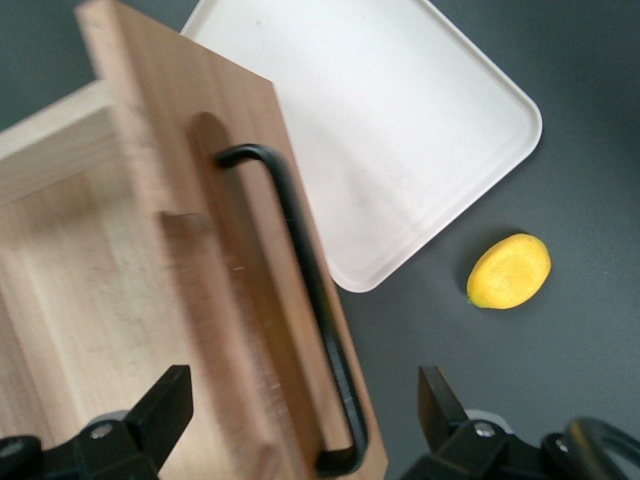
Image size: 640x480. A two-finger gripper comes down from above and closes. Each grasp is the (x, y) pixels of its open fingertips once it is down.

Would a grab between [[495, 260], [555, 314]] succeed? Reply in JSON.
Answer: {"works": false, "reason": "finger_hits_object"}

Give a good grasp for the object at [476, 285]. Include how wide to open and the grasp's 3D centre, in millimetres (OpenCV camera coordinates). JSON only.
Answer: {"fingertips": [[474, 246], [535, 296]], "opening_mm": 75, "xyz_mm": [177, 30, 377]}

